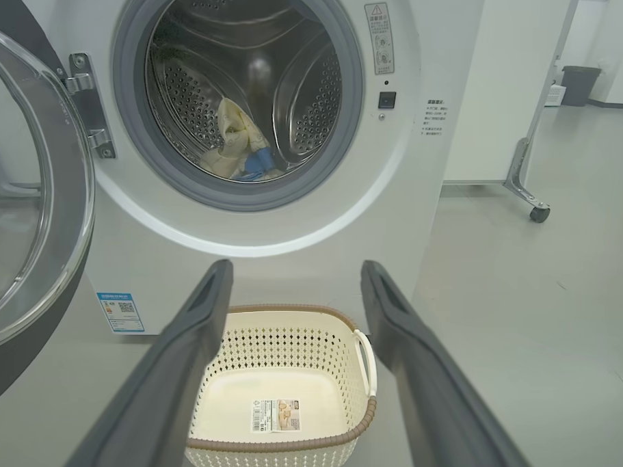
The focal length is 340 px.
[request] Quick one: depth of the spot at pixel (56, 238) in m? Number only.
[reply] 0.339
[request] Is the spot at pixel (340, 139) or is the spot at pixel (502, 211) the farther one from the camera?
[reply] spot at pixel (502, 211)
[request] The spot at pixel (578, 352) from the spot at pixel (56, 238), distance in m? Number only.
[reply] 0.914
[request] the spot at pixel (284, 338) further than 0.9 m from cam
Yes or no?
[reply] no
